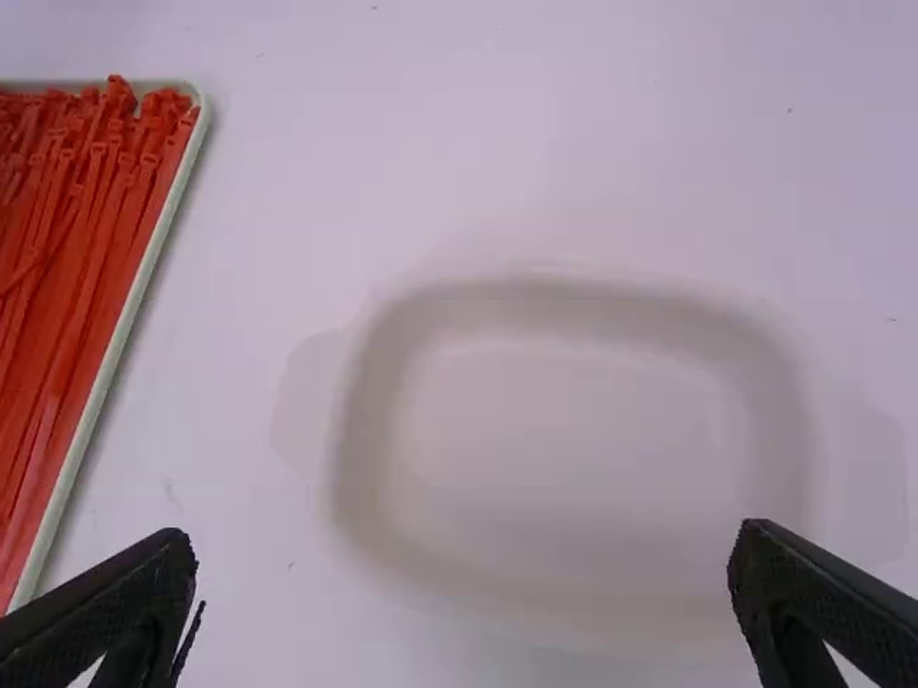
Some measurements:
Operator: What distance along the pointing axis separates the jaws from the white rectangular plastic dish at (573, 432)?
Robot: 143mm
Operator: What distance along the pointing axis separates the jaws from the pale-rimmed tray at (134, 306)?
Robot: 218mm
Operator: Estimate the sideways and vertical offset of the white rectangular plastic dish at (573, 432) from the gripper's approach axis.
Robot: 49mm to the right and 72mm down
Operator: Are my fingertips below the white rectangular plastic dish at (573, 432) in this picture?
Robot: yes
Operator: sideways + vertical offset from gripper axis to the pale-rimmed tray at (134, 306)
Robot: 182mm to the left and 40mm down
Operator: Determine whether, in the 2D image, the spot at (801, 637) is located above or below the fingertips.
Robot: below
